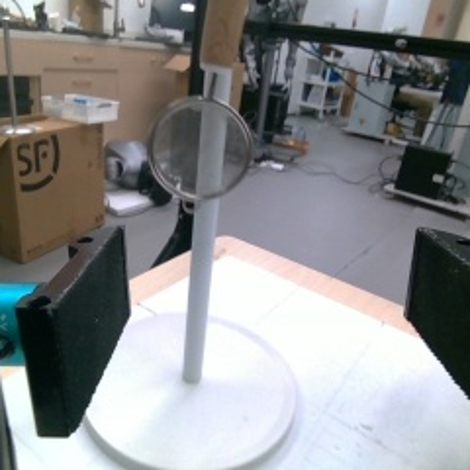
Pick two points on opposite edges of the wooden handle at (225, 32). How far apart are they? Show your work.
Physical size: about 2.0 cm
Opposite edges: (205, 28), (240, 35)
Apparent size = sqrt((240 - 205)^2 + (35 - 28)^2) = 36 px
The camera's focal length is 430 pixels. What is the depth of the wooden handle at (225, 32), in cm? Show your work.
Depth = focal length * physical size / apparent size = 430 * 2.0 / 36 = 23.9 cm
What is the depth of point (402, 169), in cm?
301.9
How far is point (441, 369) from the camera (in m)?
0.495
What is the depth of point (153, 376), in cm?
41.6
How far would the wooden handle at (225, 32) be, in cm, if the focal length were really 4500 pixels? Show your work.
Depth = focal length * physical size / apparent size = 4500 * 2.0 / 36 = 250.0 cm
